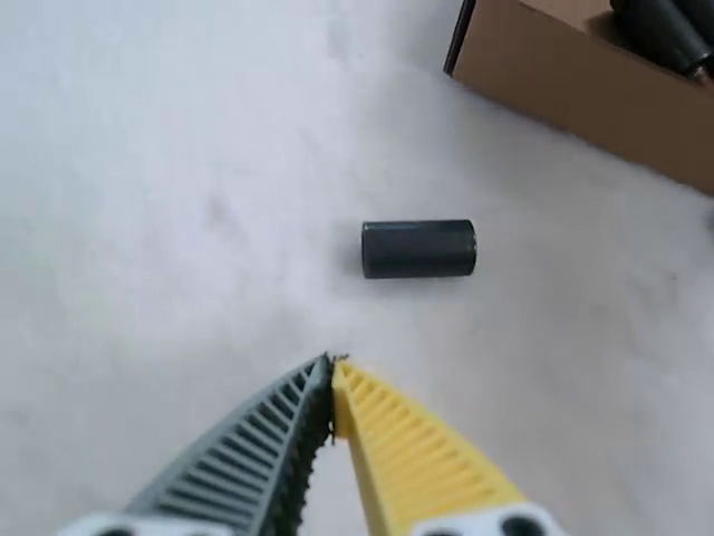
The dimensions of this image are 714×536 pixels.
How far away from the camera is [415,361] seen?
156 mm

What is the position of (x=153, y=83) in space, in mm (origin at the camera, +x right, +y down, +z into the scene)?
(-75, -69, 187)

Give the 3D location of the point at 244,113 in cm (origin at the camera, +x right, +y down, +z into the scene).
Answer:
(-4.1, -5.7, 18.4)

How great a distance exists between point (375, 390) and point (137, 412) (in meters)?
0.077

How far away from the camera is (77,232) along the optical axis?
16.5 centimetres

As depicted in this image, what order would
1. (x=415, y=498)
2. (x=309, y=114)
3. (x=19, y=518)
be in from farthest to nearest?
(x=309, y=114) > (x=19, y=518) > (x=415, y=498)

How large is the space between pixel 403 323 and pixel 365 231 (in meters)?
0.032

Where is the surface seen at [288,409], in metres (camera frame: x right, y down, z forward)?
(-0.015, 0.030, 0.108)

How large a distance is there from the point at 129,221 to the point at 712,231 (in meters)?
0.199

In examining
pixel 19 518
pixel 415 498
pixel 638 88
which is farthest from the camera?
pixel 638 88

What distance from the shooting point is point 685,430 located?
15.2 cm

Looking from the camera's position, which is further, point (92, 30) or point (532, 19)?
point (92, 30)

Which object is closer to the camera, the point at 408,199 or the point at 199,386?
the point at 199,386

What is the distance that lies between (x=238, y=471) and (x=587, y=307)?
0.124m

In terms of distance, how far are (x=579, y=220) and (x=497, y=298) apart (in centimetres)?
4.3

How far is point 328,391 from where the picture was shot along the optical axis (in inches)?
4.73

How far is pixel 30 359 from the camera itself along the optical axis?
0.495ft

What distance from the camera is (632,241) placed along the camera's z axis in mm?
173

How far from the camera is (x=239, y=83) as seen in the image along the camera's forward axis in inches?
7.42

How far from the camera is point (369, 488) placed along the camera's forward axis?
0.303 ft

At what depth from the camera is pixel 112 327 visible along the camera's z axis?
0.509 ft

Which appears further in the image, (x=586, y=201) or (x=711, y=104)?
(x=586, y=201)

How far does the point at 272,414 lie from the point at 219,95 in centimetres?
12.9
